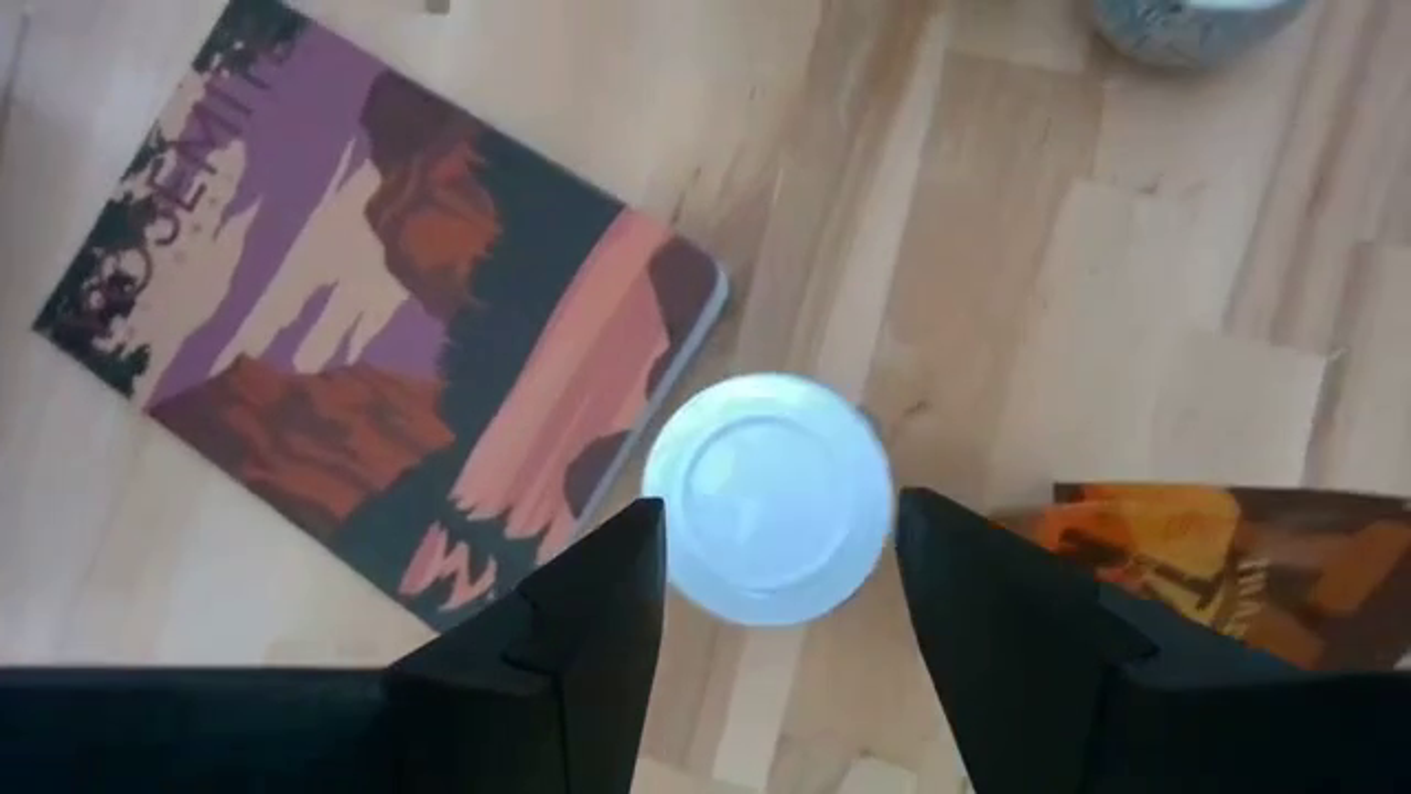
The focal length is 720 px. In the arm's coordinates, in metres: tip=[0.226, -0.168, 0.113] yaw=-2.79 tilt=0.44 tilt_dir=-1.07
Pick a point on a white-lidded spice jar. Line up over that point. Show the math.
White-lidded spice jar: pixel (768, 497)
Spot straight below the gripper: (775, 519)
Offset right in the picture ≈ -0.001 m
Offset up in the picture ≈ 0.005 m
Picture right, in the arm's axes = (cos(yaw), sin(yaw)) = (cos(-2.79), sin(-2.79)) = (-0.939, -0.344)
Picture up, in the arm's axes = (-sin(yaw), cos(yaw)) = (0.344, -0.939)
Move = offset right * picture right + offset up * picture up = -0.001 * (-0.939, -0.344) + 0.005 * (0.344, -0.939) = (0.003, -0.004) m
Goal = tip + move = (0.226, -0.168) + (0.003, -0.004) = (0.229, -0.172) m
Distance to move = sqrt(0.003^2 + (-0.004)^2) = 0.005 m
Lined up before the move (within 0.02 m)? 0.005 < 0.02, so yes
